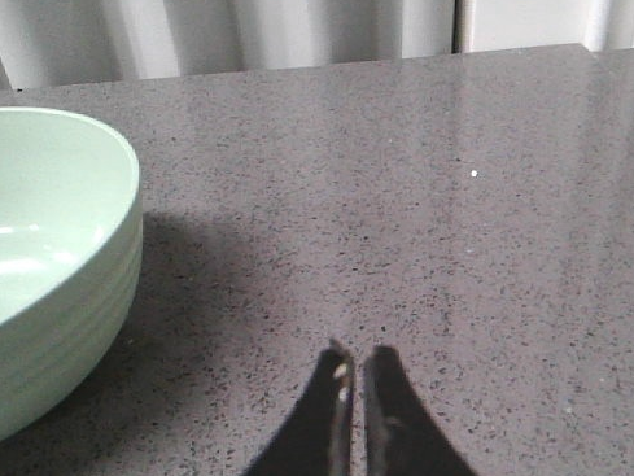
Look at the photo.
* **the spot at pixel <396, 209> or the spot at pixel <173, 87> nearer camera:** the spot at pixel <396, 209>
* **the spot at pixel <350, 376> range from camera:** 10.3 cm
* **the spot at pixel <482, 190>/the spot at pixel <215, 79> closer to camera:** the spot at pixel <482, 190>
